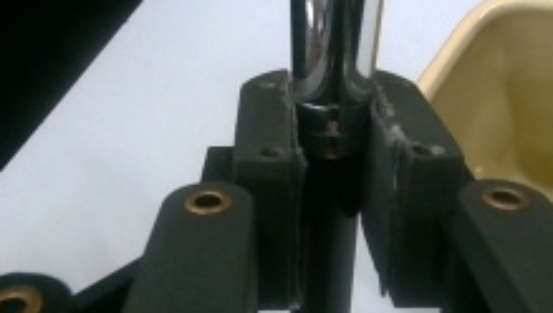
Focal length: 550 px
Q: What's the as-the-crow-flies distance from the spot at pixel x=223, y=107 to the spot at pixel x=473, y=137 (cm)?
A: 22.2 cm.
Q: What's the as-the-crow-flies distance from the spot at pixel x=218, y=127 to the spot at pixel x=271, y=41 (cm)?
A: 7.7 cm.
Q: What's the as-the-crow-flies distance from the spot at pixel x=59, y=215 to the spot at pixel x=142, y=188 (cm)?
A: 8.4 cm.
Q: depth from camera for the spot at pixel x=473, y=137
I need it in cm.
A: 21.1 cm.
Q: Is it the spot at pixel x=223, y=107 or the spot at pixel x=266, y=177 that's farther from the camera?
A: The spot at pixel x=223, y=107.
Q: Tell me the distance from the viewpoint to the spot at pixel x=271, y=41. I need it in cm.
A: 40.8 cm.
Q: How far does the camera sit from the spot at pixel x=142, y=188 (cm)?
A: 40.0 cm.
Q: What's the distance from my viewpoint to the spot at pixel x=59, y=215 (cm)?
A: 43.5 cm.
